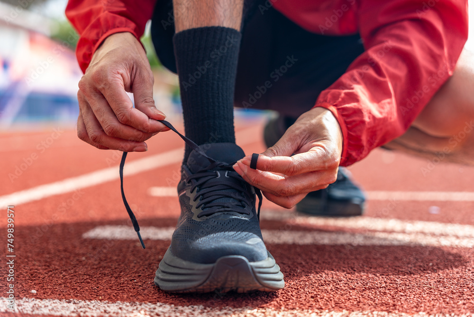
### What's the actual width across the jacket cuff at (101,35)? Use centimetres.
Something like 7.1 cm.

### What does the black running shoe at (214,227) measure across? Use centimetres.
roughly 11.3 cm

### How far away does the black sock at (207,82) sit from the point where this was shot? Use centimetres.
Roughly 50.6 cm from the viewpoint.

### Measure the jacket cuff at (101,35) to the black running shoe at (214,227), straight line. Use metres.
The distance is about 0.257 m.

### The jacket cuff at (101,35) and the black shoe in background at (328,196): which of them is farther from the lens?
The black shoe in background, it's more distant.

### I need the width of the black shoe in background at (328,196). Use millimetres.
My estimate is 101 mm.

